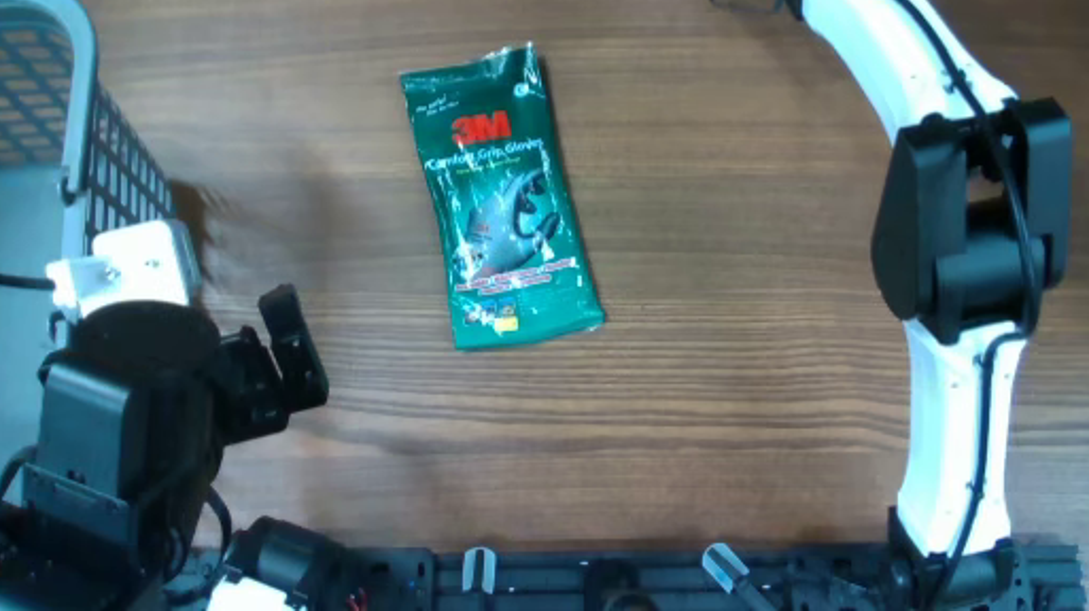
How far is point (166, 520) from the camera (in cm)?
41.9
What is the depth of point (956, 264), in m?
0.554
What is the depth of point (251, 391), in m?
0.520
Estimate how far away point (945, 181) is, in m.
0.530
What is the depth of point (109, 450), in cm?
37.8
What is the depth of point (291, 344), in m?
0.534
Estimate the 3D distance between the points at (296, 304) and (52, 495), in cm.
16.5
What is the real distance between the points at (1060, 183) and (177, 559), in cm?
49.3
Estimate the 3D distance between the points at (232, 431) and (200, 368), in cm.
14.1
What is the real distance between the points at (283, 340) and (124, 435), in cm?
15.5
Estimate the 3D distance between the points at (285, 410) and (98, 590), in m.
0.172
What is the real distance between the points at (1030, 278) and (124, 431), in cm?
48.2
